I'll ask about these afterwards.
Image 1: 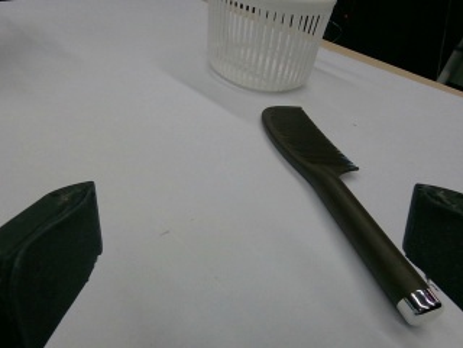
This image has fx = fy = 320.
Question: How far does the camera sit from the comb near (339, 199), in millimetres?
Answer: 208

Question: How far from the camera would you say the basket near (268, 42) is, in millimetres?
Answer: 304

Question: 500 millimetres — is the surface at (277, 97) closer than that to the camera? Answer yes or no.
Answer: yes

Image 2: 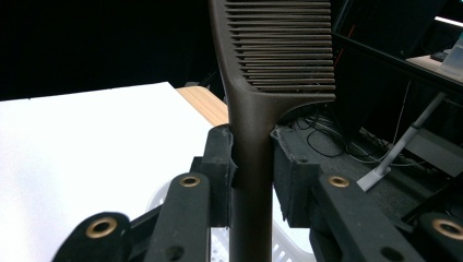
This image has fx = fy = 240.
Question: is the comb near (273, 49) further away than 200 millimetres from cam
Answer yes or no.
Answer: no

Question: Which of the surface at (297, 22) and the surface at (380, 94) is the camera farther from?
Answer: surface at (380, 94)

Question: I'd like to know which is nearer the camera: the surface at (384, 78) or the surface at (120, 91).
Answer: surface at (120, 91)

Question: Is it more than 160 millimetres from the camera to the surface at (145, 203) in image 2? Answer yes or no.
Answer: yes

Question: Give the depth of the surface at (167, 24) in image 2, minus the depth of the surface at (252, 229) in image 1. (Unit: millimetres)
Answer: 878

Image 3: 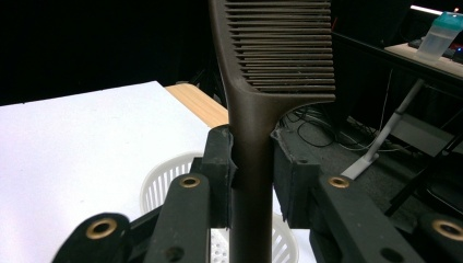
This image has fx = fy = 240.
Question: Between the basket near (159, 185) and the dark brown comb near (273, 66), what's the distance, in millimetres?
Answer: 174

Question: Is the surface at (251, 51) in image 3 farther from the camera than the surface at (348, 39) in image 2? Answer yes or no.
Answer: no

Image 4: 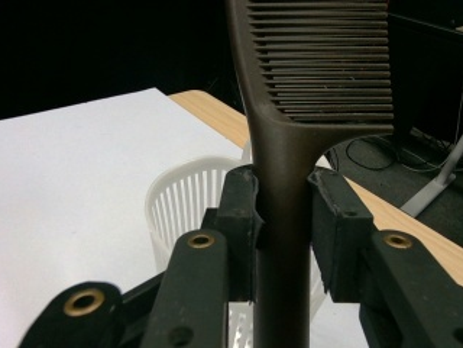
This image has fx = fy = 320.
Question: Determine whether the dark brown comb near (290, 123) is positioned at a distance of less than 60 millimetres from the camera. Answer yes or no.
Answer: no

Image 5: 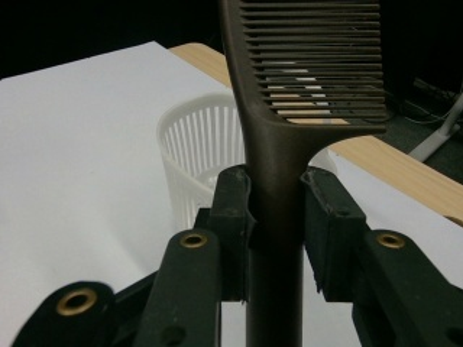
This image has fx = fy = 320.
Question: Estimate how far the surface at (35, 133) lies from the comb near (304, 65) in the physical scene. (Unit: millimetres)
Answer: 377

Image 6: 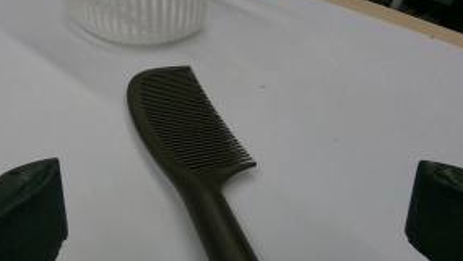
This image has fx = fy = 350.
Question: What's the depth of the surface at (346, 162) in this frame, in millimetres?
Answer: 208

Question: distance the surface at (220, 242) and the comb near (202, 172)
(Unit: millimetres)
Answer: 41

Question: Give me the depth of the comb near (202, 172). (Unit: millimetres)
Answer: 175

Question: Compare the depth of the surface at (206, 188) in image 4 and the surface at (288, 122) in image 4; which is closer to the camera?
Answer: surface at (288, 122) in image 4

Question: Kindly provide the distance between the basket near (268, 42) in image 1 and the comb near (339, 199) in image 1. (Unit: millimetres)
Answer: 176

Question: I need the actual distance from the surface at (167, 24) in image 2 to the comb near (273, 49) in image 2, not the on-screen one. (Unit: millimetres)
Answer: 1123

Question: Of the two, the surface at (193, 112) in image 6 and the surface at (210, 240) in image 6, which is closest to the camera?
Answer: surface at (210, 240) in image 6

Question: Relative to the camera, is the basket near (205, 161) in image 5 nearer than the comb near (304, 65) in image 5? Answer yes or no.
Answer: no

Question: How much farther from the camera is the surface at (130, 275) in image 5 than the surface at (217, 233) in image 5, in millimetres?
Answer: 179

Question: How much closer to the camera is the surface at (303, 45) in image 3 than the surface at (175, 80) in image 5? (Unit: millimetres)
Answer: 384

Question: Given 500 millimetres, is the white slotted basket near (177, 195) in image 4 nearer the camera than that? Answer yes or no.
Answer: yes

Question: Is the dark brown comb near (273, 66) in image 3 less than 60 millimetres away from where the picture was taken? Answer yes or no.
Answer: no

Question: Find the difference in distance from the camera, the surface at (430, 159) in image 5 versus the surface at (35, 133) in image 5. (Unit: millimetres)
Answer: 976

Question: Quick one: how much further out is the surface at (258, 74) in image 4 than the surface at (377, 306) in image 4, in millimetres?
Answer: 30

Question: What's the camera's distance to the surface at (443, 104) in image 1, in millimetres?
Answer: 363

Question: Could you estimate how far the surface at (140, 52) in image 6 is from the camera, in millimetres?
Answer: 265

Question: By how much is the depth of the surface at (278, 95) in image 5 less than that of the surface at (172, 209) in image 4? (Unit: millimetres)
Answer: 153

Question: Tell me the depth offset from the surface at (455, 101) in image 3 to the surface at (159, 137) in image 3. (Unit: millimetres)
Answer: -748

